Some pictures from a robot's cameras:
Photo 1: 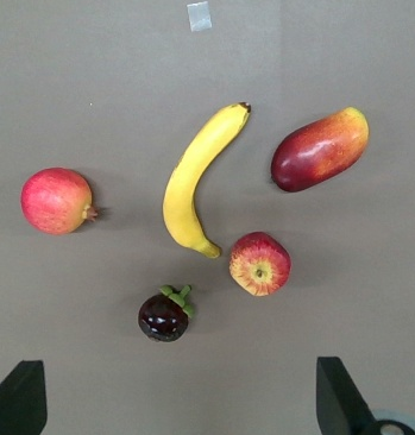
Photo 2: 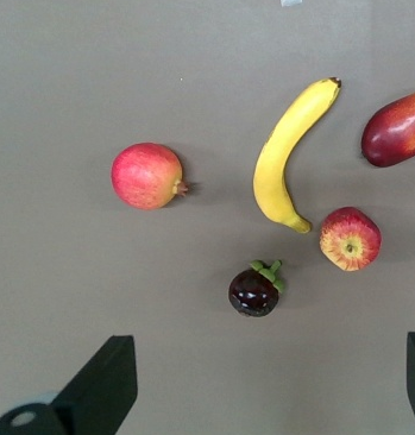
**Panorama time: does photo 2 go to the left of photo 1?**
Yes.

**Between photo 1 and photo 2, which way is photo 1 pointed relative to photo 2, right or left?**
Right.

